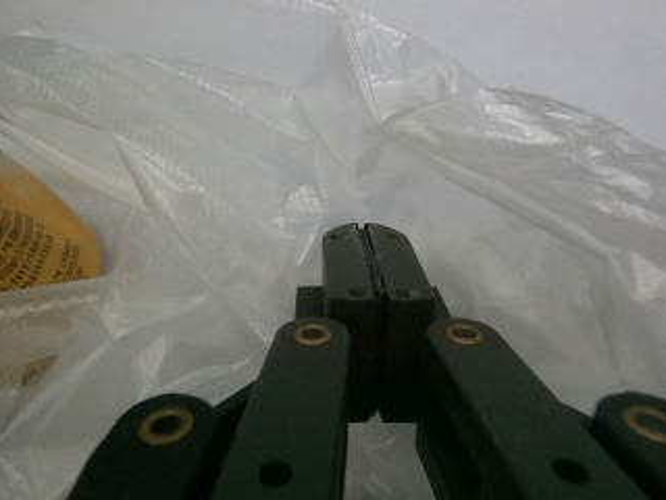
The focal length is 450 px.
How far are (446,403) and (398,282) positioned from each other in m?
0.03

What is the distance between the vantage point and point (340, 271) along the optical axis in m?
0.09

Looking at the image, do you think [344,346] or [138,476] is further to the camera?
[344,346]

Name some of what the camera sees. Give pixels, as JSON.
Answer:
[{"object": "bag", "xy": [523, 157]}]

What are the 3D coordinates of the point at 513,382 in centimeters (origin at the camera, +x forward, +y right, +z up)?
(6.2, 2.5, -1.8)

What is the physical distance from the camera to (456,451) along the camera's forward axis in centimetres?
6.6

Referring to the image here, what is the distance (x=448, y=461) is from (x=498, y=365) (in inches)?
0.65

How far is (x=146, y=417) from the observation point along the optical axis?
58 millimetres

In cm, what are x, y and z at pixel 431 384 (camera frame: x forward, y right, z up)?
(7.1, 1.6, -2.1)

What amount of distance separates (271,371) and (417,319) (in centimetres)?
2.8

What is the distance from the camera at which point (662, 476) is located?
0.162ft

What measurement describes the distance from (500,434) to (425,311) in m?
0.03

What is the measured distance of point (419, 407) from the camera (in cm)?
7.8

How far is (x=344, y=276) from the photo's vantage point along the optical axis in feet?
0.29

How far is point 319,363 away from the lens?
67 millimetres

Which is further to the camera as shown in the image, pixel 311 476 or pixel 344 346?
pixel 344 346

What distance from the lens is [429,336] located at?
0.236ft
